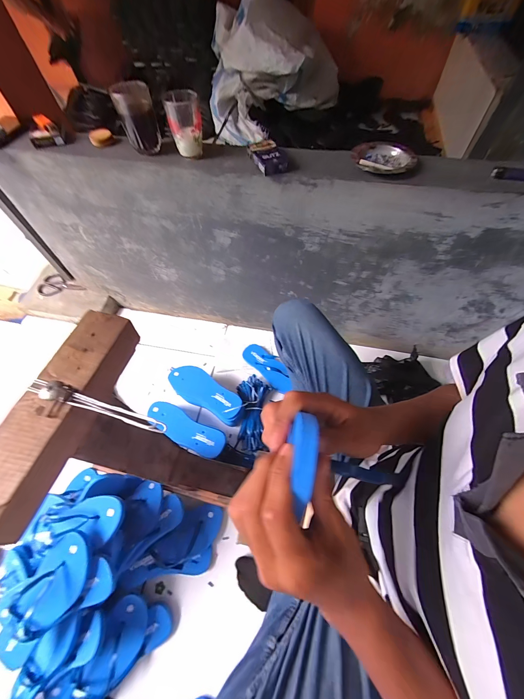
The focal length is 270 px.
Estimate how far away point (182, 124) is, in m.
0.506
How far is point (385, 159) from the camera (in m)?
0.505
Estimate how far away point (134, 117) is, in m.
0.504
